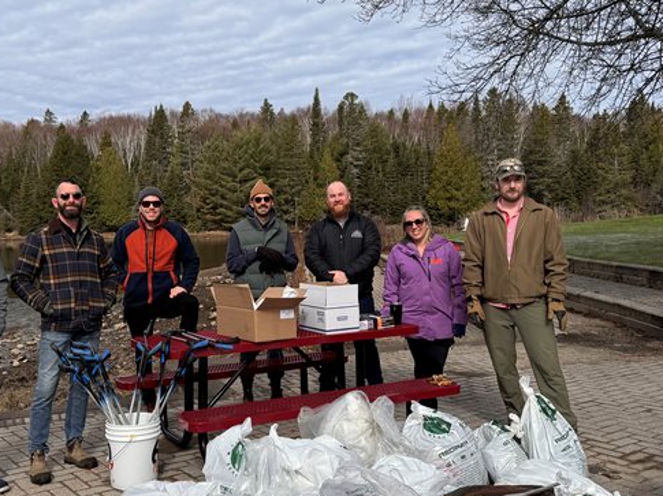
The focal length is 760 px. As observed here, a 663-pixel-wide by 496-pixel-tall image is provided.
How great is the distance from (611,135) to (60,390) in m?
9.09

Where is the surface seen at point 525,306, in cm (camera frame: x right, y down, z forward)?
(135, 42, 554)

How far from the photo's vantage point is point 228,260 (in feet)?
20.0

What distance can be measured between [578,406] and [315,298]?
9.70 ft

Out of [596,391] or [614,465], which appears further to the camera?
[596,391]

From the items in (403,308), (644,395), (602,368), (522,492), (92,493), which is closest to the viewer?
(522,492)

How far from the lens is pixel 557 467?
3.93 metres

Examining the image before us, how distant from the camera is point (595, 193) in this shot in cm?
6013

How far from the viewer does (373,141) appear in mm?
72985

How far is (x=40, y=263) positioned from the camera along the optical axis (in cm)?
483

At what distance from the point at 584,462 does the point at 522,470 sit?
0.79 meters

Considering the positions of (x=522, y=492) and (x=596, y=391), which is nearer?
(x=522, y=492)

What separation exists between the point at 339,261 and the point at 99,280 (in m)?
2.16

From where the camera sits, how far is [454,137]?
6364cm

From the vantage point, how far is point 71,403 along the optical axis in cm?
504

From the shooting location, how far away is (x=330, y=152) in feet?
237

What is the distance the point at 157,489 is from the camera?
155 inches

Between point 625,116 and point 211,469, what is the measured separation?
928 centimetres

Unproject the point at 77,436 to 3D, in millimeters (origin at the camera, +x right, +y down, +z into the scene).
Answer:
(-1742, 1296, 5041)

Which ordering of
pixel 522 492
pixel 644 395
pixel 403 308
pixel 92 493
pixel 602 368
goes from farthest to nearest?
pixel 602 368
pixel 644 395
pixel 403 308
pixel 92 493
pixel 522 492

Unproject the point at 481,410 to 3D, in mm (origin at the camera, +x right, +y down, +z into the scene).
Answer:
(1310, 1438, 6891)

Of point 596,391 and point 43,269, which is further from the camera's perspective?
point 596,391

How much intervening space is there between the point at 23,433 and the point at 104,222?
6450cm
